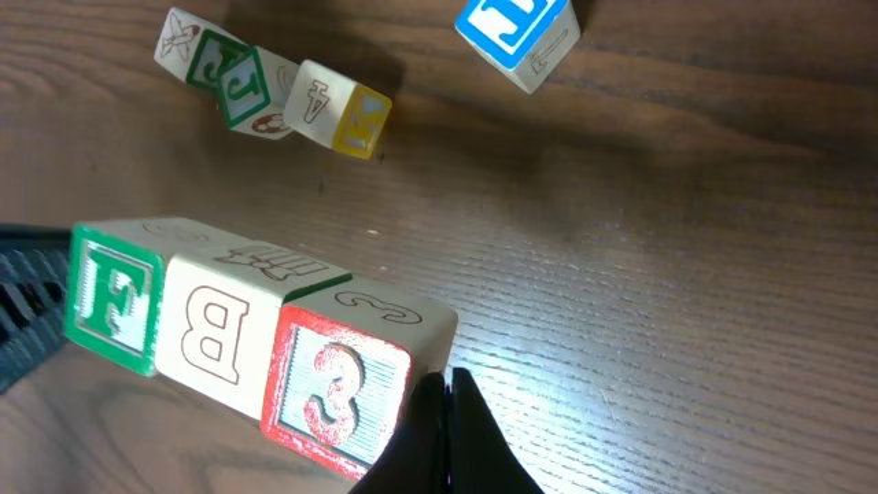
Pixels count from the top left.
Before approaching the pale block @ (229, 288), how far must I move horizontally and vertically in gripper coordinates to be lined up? 4.5 cm to the left / 2.1 cm up
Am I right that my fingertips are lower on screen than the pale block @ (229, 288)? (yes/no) Yes
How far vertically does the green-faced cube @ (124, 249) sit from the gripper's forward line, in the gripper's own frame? 2.5 cm up
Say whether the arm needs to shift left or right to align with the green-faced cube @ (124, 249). Left
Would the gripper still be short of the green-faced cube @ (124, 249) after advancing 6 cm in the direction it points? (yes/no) No
